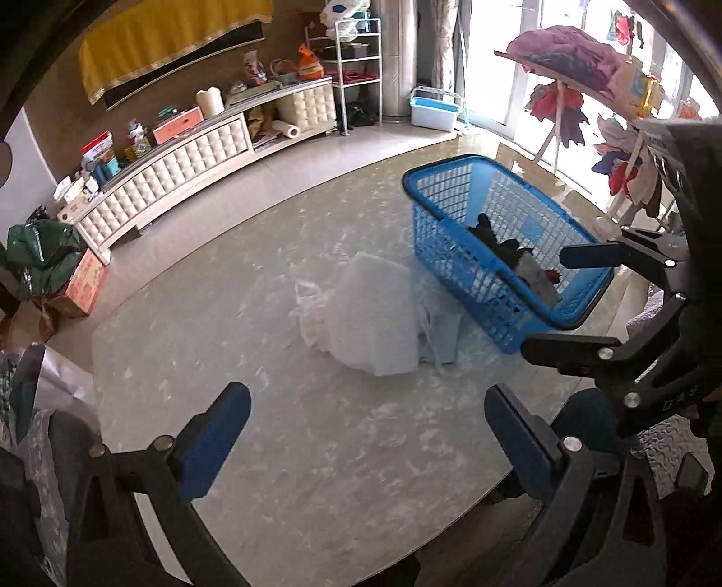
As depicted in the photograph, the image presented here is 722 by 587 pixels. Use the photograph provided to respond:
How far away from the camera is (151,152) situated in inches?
37.19

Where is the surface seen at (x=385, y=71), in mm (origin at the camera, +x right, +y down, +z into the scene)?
(142, -1600, 1409)

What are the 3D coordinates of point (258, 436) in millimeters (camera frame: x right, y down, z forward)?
(-131, 165, 295)

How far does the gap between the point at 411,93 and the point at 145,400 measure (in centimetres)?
221.9

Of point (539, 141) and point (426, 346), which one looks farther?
point (539, 141)

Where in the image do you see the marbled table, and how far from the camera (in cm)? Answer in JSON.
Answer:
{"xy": [316, 474], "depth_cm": 27.1}

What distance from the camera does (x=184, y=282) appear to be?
0.43 m

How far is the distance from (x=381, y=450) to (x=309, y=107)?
181.1cm

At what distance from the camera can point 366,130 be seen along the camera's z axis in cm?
166.2

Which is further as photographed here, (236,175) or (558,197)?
(236,175)

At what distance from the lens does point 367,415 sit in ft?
1.01

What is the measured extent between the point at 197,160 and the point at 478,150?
1.41 metres

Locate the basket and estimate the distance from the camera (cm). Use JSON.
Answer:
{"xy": [451, 253], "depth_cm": 32.1}

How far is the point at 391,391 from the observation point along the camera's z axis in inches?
12.67

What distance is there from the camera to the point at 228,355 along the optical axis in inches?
14.01

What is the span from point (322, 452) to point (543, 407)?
286 mm

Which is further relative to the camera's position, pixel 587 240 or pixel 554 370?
pixel 554 370

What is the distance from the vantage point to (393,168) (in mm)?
585

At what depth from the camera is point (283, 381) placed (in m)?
0.34
